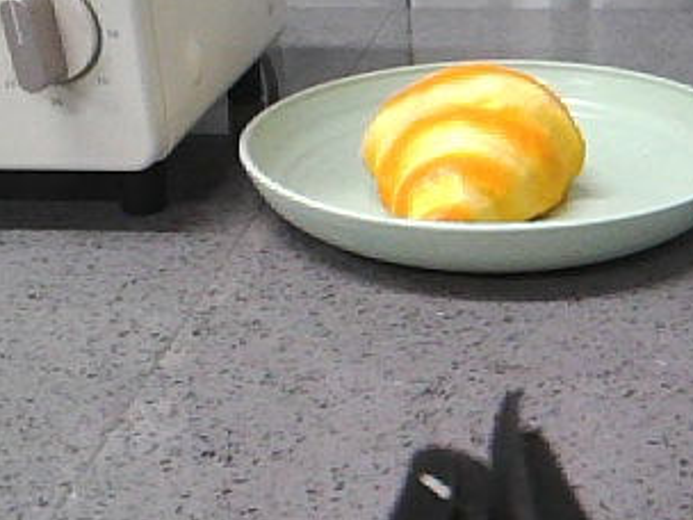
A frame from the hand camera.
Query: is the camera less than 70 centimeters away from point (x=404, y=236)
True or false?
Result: true
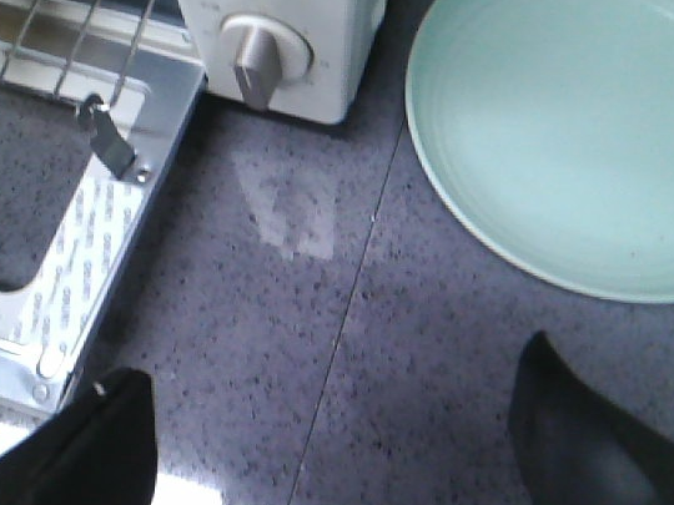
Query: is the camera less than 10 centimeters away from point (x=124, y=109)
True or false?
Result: false
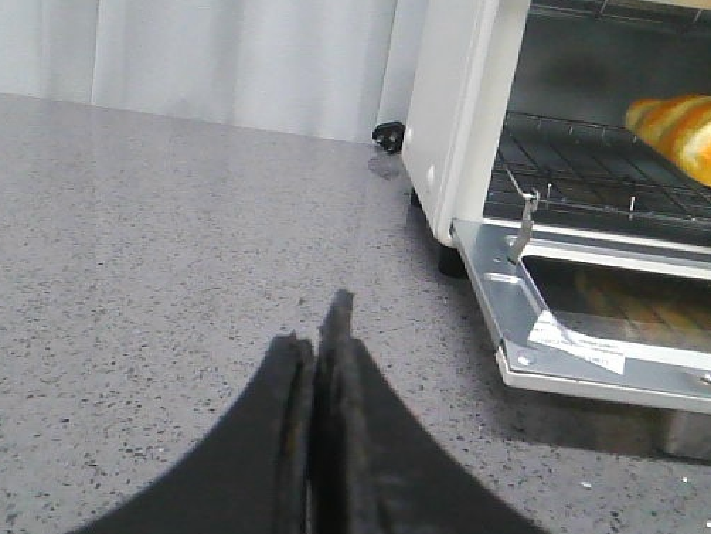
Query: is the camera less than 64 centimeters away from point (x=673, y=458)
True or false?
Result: true
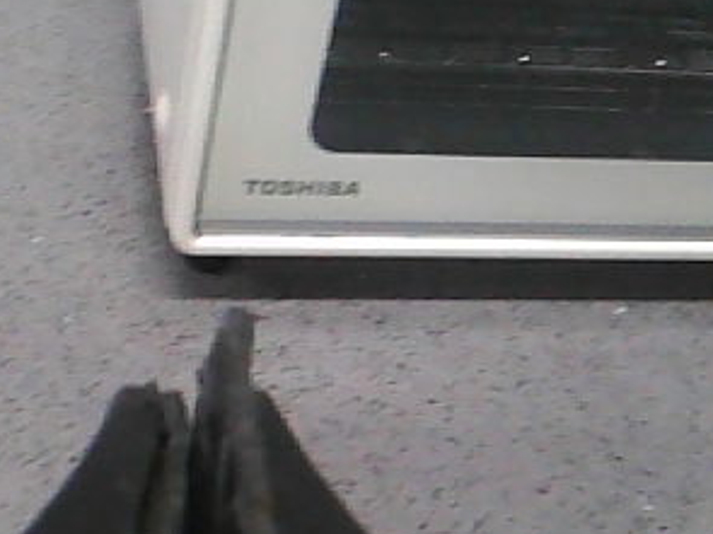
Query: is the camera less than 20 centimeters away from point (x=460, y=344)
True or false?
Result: false
